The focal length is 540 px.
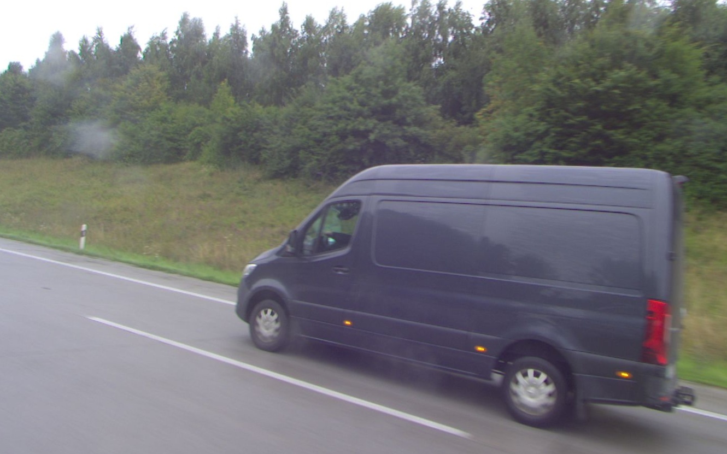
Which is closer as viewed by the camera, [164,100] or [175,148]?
[175,148]

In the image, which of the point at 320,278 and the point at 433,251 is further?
the point at 320,278

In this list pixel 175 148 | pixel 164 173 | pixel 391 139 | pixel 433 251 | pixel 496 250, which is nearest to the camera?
pixel 496 250

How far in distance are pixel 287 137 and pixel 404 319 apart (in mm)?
27047

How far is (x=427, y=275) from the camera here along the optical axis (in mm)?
6128

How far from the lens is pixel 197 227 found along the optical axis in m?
26.1

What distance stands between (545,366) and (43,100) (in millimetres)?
58589

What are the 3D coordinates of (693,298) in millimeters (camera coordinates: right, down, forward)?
(2931, 606, 4639)

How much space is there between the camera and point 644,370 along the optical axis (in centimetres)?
477

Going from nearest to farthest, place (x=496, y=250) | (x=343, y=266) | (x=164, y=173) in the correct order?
1. (x=496, y=250)
2. (x=343, y=266)
3. (x=164, y=173)

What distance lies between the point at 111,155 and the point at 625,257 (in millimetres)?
47283

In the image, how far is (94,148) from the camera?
47506 mm

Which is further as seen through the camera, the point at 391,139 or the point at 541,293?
the point at 391,139

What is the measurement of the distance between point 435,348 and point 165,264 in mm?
15576

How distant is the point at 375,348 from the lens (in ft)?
20.7

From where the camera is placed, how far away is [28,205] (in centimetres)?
3452

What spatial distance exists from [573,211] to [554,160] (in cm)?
1922

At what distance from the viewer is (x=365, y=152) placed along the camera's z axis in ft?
101

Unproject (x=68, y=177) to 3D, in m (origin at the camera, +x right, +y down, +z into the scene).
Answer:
(-21.50, -3.40, 40.64)

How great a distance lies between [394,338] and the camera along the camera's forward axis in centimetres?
618

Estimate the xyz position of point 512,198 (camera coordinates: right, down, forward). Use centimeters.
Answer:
(160, -30, 571)

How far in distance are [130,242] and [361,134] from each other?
500 inches

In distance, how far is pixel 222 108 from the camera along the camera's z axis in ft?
135
